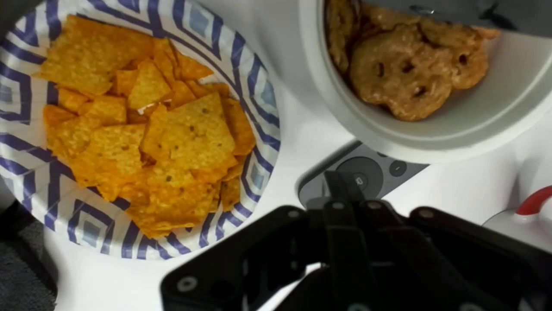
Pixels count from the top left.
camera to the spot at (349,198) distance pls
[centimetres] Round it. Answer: ~14 centimetres
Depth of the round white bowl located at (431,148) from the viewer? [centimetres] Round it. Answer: ~17 centimetres
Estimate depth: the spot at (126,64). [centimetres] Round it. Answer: ~18 centimetres
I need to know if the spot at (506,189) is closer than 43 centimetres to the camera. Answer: yes
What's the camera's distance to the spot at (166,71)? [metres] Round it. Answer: ~0.18 metres
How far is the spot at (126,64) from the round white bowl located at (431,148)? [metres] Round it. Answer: ~0.17 metres
